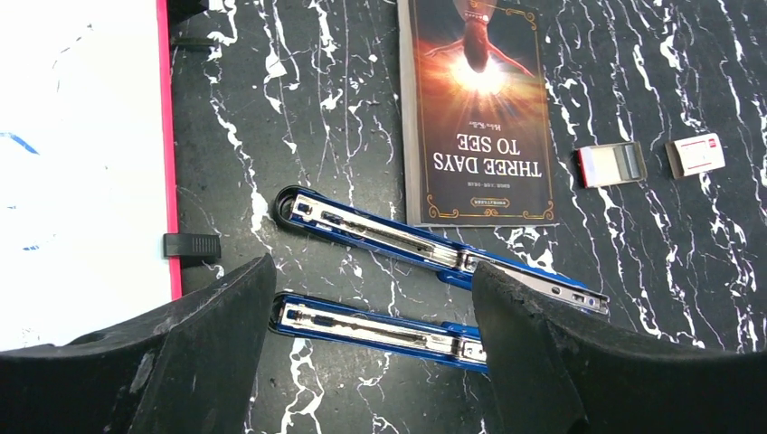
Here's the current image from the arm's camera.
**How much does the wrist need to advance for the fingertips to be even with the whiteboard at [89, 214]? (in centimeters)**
approximately 3.9 cm

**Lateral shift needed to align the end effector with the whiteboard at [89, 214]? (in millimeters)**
136 mm to the left

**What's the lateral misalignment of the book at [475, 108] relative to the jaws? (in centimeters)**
8.6 cm to the right

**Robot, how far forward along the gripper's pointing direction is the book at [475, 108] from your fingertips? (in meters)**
approximately 0.202 m

